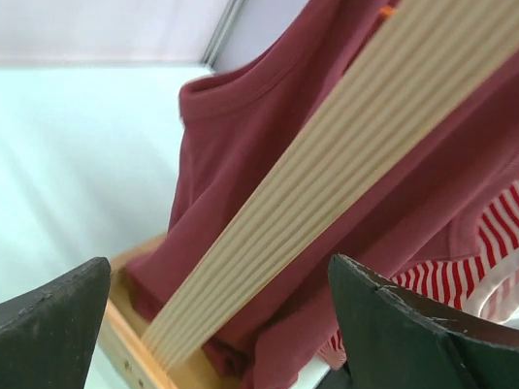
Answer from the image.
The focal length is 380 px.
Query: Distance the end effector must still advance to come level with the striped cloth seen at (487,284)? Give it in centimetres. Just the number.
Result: 6.9
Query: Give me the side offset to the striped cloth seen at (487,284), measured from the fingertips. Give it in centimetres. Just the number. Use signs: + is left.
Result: -21.5
